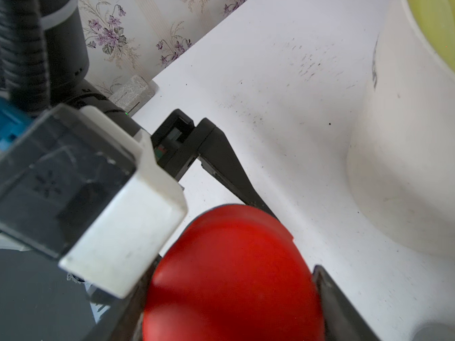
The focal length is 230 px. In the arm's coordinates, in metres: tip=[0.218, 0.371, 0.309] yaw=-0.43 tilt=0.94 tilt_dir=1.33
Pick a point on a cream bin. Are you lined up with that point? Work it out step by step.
Cream bin: at (434, 157)
Where the gripper would land if it went straight down: (236, 278)
Gap right in the picture ≈ 0.114 m
Gap up in the picture ≈ 0.062 m
Picture right, in the arm's axes = (cos(yaw), sin(yaw)) = (cos(-0.43), sin(-0.43)) = (0.909, -0.417)
Picture up, in the arm's axes = (-sin(yaw), cos(yaw)) = (0.417, 0.909)
Move = gap right × picture right + gap up × picture up = 0.114 × (0.909, -0.417) + 0.062 × (0.417, 0.909) = (0.129, 0.009) m
Goal = tip + move = (0.218, 0.371) + (0.129, 0.009) = (0.347, 0.380) m
Distance to move = √(0.129² + 0.009²) = 0.129 m
Lined up (within 0.02 m)? 0.129 ≥ 0.02, so no
